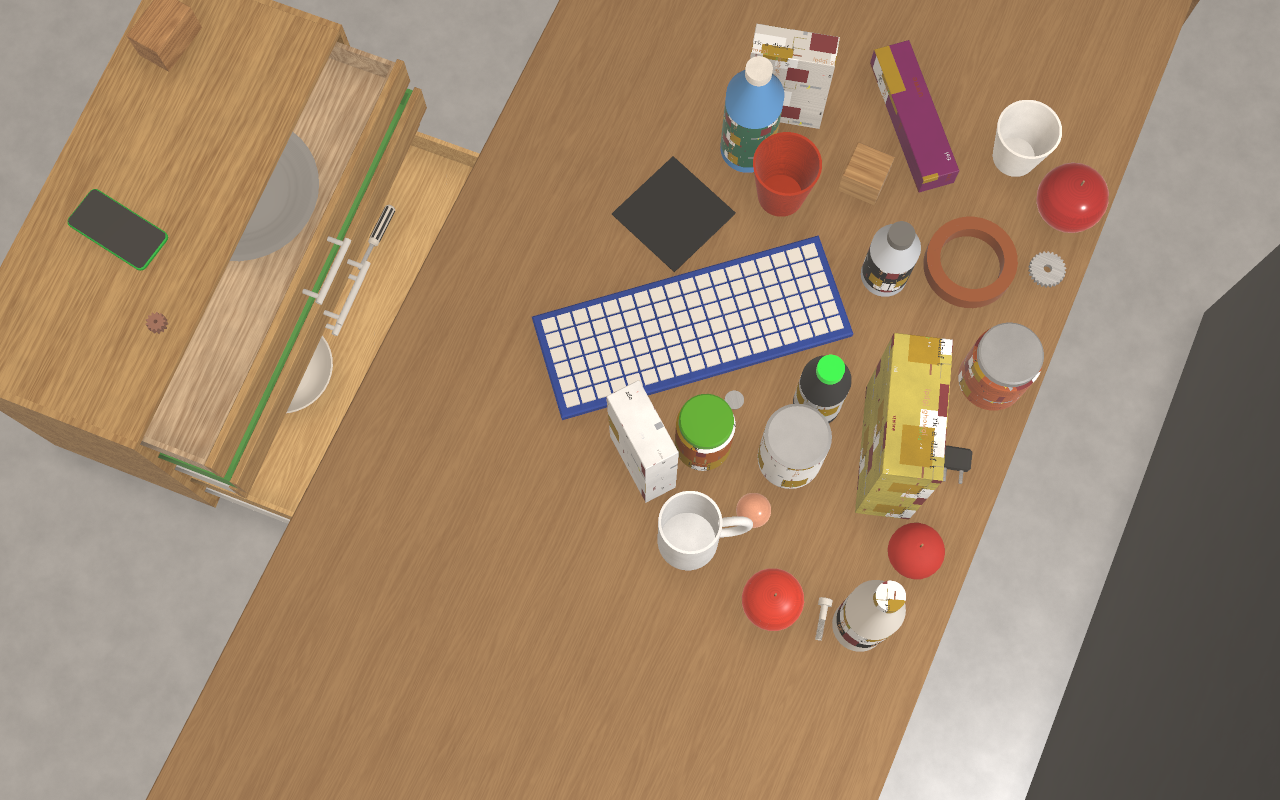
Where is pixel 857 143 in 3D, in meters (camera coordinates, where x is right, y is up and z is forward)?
(0.260, 0.307, 1.803)

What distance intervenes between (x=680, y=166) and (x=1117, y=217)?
1.268 meters

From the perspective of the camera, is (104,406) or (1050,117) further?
(104,406)

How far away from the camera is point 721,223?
1.823 metres

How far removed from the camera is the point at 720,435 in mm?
1640

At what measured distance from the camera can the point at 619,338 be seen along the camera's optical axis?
1.771 m

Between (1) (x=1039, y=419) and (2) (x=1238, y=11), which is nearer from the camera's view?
(1) (x=1039, y=419)

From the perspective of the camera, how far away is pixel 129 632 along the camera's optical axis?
259.8 centimetres

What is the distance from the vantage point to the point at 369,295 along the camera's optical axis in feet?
8.710

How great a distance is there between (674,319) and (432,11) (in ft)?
4.538

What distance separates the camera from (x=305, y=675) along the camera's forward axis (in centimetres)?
168.5

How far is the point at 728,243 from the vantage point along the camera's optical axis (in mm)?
1820

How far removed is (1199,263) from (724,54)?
1.289 metres

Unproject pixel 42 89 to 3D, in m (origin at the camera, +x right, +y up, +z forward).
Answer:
(-1.140, 0.592, 2.874)

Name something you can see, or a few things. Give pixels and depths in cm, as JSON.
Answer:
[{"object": "bottle", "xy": [869, 615], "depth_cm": 152.8}]

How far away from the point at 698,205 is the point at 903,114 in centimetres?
27.1

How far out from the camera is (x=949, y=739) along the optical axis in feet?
8.346

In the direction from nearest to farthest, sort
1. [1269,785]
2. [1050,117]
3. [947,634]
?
[1269,785], [1050,117], [947,634]
